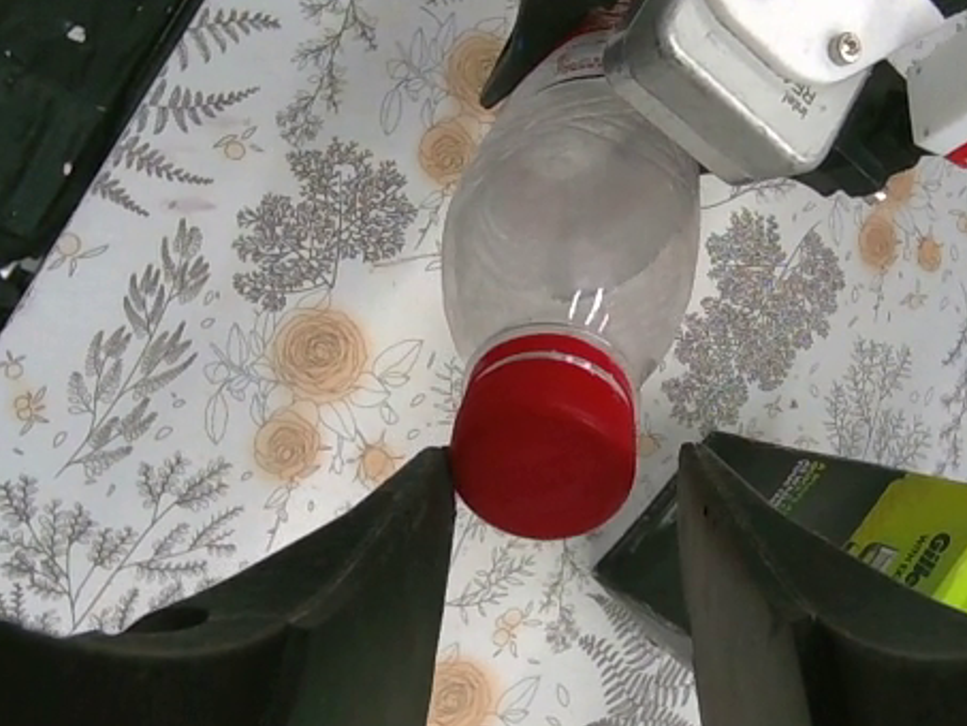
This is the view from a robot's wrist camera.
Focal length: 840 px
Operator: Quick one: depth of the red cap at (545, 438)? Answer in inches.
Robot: 5.2 in.
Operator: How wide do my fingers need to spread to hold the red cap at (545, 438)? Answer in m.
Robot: 0.030 m.
